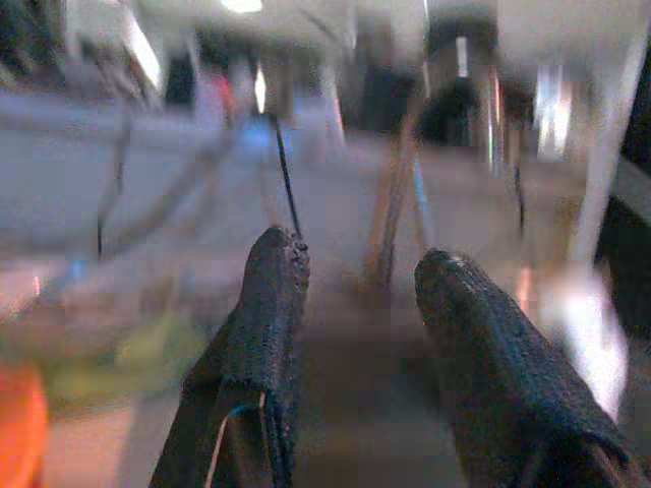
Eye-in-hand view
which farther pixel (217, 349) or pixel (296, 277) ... Pixel (296, 277).
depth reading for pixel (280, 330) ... 6.9 centimetres.
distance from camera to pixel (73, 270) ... 40.2 centimetres.
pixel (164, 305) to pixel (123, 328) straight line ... 3.7 centimetres.
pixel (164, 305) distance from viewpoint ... 35.1 centimetres.
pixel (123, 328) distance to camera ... 32.8 centimetres.
